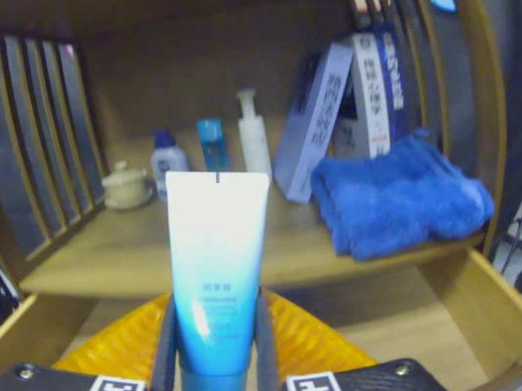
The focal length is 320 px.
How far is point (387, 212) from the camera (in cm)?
26.8
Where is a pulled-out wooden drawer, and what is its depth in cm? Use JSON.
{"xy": [419, 318], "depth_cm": 29.8}
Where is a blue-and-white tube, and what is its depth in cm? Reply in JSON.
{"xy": [216, 269], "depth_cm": 11.9}
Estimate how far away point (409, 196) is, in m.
0.275
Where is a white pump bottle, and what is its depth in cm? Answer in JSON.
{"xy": [255, 135], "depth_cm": 54.0}
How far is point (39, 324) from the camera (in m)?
0.311
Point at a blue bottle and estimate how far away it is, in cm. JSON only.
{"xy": [211, 144], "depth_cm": 53.4}
